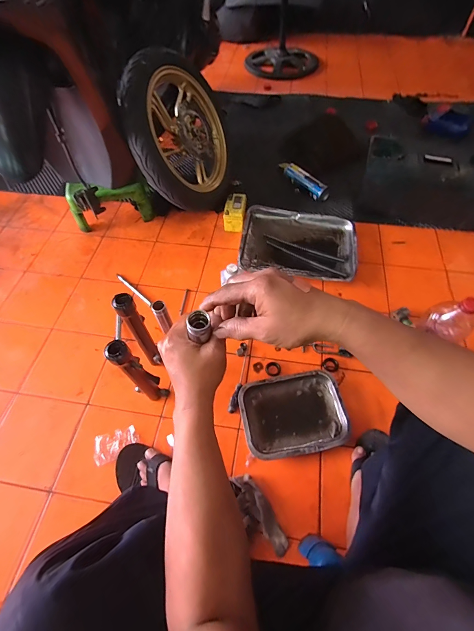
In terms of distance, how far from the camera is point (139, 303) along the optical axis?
943mm

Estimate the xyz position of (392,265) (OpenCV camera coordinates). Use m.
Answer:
(0.522, -0.168, 1.018)

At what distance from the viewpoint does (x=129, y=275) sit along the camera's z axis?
1018 mm

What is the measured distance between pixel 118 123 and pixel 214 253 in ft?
1.532

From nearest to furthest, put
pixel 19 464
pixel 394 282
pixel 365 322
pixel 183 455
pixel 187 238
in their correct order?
1. pixel 365 322
2. pixel 183 455
3. pixel 19 464
4. pixel 394 282
5. pixel 187 238

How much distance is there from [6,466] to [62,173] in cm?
89.5

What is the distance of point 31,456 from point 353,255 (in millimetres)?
1067

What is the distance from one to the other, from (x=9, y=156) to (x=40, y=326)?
19.52 inches

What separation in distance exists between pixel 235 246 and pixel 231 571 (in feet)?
3.061

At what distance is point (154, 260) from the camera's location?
107.1 cm

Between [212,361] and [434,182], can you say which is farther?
[434,182]

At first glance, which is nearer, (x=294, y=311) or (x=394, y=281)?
(x=294, y=311)

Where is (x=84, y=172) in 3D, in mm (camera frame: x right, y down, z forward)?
(-521, -489, 1035)

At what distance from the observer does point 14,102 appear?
578 millimetres

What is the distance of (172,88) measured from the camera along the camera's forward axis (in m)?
1.051

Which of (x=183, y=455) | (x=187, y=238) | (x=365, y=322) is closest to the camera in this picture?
(x=365, y=322)

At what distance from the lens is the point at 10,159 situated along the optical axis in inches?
22.92

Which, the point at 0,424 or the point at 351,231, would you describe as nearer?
the point at 0,424

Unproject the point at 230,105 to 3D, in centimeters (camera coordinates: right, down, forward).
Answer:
(-3.7, -116.6, 168.1)

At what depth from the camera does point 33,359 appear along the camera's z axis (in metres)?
0.859

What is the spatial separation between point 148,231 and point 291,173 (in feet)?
2.012

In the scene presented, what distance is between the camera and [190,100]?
108.4 cm

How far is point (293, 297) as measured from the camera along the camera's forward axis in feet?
0.935
